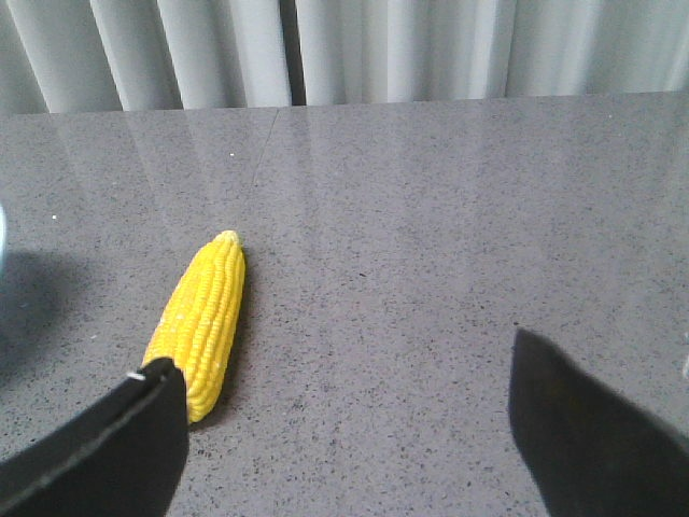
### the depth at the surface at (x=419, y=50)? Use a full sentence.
The surface at (x=419, y=50) is at a depth of 27.1 inches.

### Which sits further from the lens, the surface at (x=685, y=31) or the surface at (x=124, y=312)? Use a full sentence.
Of the surface at (x=124, y=312) and the surface at (x=685, y=31), the more distant from the viewpoint is the surface at (x=685, y=31).

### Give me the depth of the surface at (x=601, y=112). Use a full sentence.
The camera is separated from the surface at (x=601, y=112) by 26.2 inches.

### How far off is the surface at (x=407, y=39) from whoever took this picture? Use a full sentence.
The camera sees the surface at (x=407, y=39) at a depth of 26.6 inches.

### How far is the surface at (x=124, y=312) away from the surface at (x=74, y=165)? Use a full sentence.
The 3D distance between the surface at (x=124, y=312) and the surface at (x=74, y=165) comes to 11.6 inches.

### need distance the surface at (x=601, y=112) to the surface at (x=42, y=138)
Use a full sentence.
distance from the surface at (x=601, y=112) to the surface at (x=42, y=138) is roughly 28.0 inches

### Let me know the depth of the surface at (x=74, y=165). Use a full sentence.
The camera's distance to the surface at (x=74, y=165) comes out to 24.7 inches.

